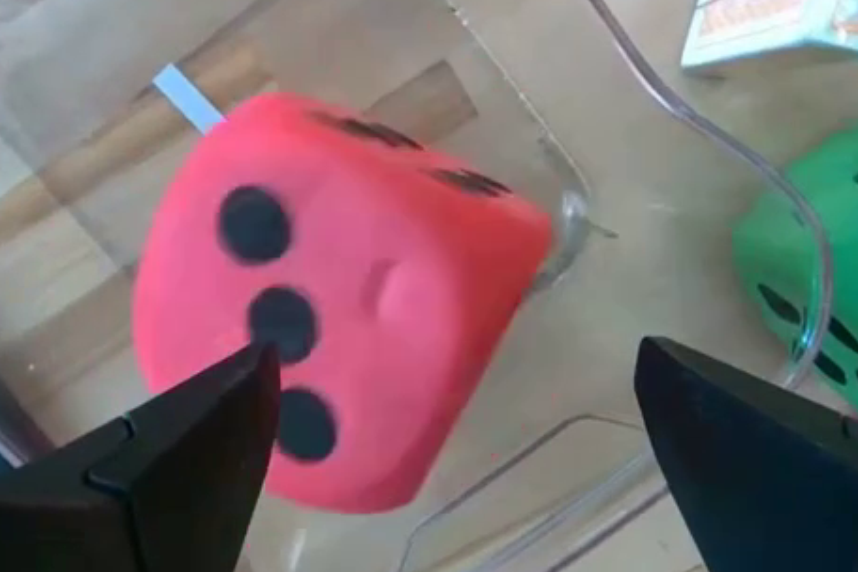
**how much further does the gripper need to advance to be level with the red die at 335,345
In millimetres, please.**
approximately 22 millimetres

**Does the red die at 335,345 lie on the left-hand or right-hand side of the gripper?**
left

